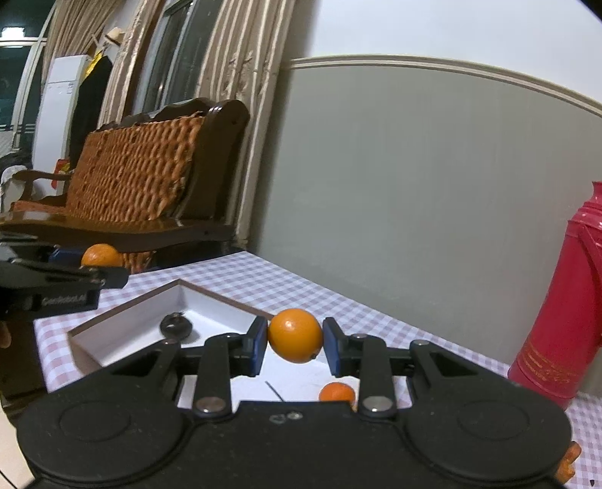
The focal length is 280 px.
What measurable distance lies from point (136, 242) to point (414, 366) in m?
0.58

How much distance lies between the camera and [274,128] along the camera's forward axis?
746 mm

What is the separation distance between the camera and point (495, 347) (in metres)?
0.45

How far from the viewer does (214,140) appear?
667 mm

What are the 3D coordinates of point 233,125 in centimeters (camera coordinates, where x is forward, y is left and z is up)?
(68.9, 17.6, 31.6)

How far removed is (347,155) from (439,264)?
31.7 cm

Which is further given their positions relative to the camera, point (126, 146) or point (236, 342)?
point (126, 146)

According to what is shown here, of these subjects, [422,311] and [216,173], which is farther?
[216,173]

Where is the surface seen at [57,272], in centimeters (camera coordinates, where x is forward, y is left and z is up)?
(12.8, 15.3, -1.6)

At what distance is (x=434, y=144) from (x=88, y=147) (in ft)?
6.21

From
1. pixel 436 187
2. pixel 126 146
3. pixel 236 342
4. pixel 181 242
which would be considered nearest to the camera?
pixel 236 342

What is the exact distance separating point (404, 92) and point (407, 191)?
0.742ft

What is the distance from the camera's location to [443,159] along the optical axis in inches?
19.73

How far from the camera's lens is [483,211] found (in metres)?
0.46

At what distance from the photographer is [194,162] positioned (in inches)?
26.29

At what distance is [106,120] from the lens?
1.48 m

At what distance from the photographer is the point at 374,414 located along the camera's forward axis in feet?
0.17
